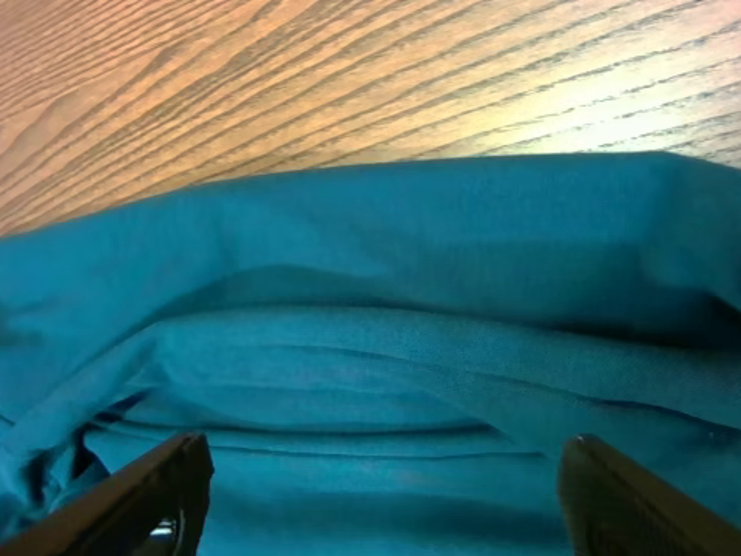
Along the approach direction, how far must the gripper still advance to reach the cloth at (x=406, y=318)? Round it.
10 cm
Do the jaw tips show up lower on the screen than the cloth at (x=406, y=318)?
yes
